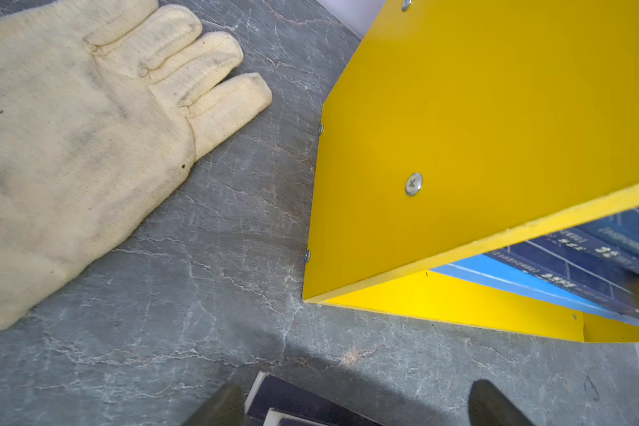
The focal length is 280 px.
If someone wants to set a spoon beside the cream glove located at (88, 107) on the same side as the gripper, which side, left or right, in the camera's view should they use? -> right
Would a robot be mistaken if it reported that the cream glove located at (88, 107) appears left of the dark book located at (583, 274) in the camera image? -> no
